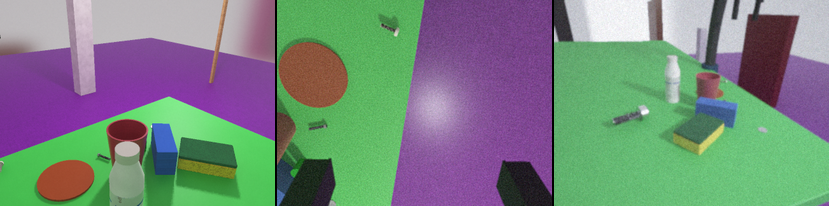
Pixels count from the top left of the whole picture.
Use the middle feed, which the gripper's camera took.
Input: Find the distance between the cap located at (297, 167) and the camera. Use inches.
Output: The cap located at (297, 167) sits about 15.4 inches away.
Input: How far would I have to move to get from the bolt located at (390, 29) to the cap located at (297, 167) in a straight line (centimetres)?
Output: It's about 27.1 centimetres.
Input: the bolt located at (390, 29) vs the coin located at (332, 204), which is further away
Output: It's the coin.
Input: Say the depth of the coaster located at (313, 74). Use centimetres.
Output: I'd estimate 34.4 centimetres.
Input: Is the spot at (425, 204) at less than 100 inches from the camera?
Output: yes
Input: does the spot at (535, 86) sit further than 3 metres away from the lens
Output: no
